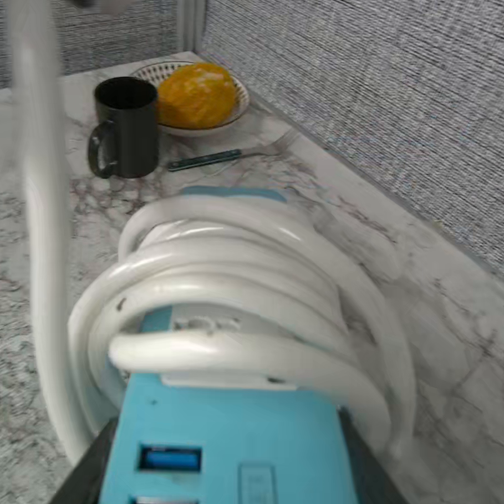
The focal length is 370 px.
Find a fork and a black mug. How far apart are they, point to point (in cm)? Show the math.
Fork: pixel (281, 144), depth ≈ 62.4 cm
Black mug: pixel (126, 135), depth ≈ 48.6 cm
Gap across the image ≈ 22.3 cm
Depth gap = 62.4 - 48.6 = 13.8 cm
Total distance = sqrt(gap across the image^2 + depth gap^2) = sqrt(22.3^2 + 13.8^2) = 26.2 cm
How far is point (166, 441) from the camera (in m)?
0.075
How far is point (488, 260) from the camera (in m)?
0.463
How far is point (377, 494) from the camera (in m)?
0.077
